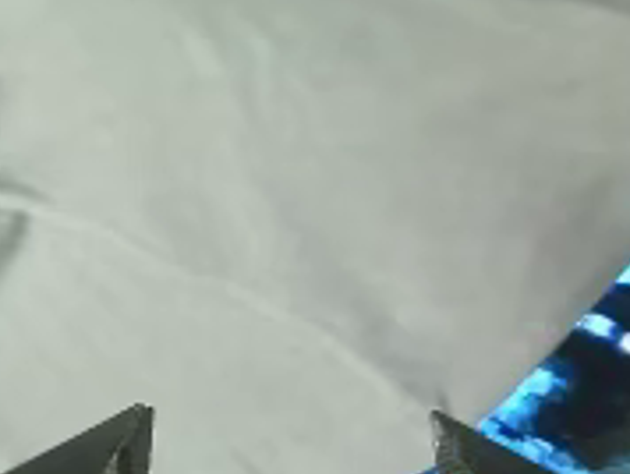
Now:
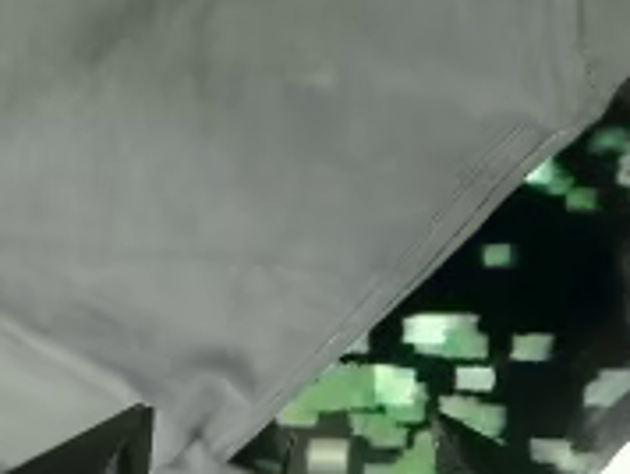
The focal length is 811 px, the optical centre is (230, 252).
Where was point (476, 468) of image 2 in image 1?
on the gripper
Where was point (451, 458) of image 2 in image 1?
on the gripper
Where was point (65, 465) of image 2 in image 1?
on the gripper
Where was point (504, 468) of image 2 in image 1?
on the gripper
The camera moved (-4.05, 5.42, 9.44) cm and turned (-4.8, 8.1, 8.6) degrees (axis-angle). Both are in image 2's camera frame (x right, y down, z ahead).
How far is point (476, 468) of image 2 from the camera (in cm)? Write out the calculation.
Match in image 1: it moves with the camera, so can't triangulate
Estimated depth: about 13.3 cm
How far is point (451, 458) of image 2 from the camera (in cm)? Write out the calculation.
Match in image 1: it moves with the camera, so can't triangulate
Estimated depth: about 14.6 cm
